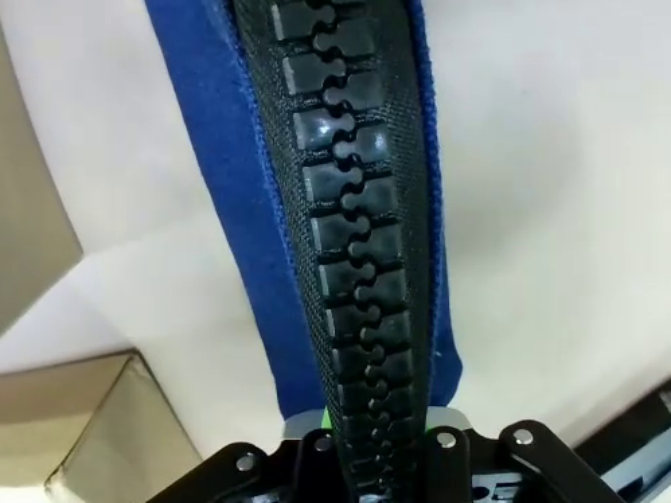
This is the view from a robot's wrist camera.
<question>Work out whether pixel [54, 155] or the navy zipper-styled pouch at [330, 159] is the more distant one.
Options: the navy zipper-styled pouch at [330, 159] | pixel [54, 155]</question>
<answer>pixel [54, 155]</answer>
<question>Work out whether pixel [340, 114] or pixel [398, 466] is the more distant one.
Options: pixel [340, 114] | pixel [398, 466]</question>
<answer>pixel [398, 466]</answer>
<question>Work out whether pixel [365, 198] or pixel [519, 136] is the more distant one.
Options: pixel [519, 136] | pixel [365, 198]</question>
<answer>pixel [519, 136]</answer>
